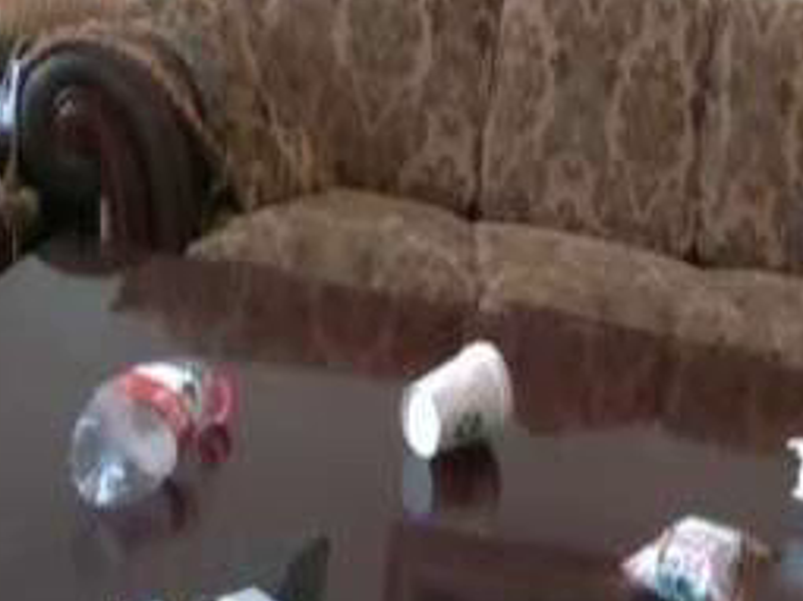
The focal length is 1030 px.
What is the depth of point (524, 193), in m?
2.453
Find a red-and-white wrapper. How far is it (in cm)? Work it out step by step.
Location: (697, 564)
Endpoints: (649, 544), (745, 585)
Apparent size = sqrt((745 - 649)**2 + (585 - 544)**2) = 104 px
True size ~ 8.1 cm
Depth = focal length * true size / apparent size = 1030 * 8.1 / 104 = 80.2 cm
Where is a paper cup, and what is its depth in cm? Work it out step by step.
Location: (458, 407)
Endpoints: (405, 417), (509, 380)
Apparent size = sqrt((509 - 405)**2 + (417 - 380)**2) = 110 px
True size ~ 10.9 cm
Depth = focal length * true size / apparent size = 1030 * 10.9 / 110 = 102.1 cm
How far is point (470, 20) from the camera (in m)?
2.464
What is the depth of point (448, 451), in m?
1.039
